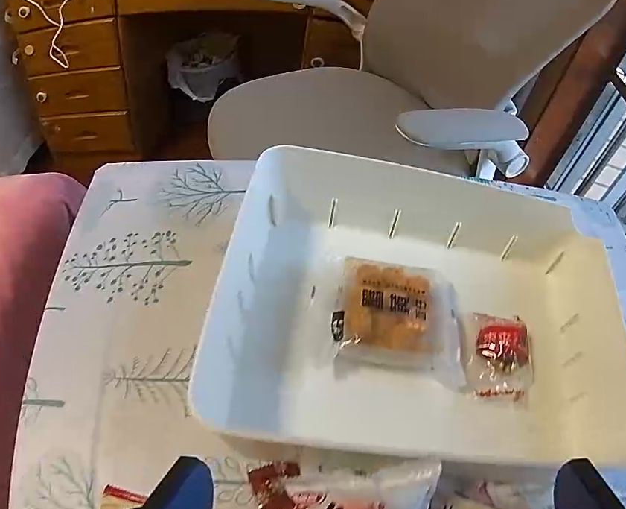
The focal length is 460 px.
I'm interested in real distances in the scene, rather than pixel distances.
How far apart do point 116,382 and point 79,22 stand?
1.094 meters

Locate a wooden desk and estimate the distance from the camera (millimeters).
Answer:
(99,36), 1042 millimeters

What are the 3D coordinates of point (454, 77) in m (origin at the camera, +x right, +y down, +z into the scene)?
(0.250, -0.341, 0.790)

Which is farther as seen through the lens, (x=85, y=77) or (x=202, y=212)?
(x=85, y=77)

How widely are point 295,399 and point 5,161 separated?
56.87 inches

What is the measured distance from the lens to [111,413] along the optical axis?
0.327 m

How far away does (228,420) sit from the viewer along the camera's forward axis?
0.320 metres

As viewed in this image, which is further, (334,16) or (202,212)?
(334,16)

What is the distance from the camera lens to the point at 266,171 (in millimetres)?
389

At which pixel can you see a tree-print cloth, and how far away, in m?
[114,282], 0.404 m

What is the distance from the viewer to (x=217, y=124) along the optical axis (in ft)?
2.834

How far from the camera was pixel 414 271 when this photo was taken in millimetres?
387

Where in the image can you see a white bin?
(263,349)

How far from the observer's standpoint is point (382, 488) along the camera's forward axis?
0.763ft

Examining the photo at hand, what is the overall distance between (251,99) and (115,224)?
0.558 m

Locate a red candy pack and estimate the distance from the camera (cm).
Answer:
(501,349), 35.9 cm

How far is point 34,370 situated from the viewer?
0.343 m

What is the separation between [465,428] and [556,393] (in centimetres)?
10.2

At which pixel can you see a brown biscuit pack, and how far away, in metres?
(389, 311), 0.352 metres

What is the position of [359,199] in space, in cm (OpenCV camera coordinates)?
(4.3, -5.2, 42.6)

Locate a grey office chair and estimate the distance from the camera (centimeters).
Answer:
[456,28], 77.0 centimeters

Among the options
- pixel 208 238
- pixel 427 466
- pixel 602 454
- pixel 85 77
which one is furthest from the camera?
pixel 85 77

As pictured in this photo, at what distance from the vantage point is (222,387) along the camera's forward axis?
1.037ft
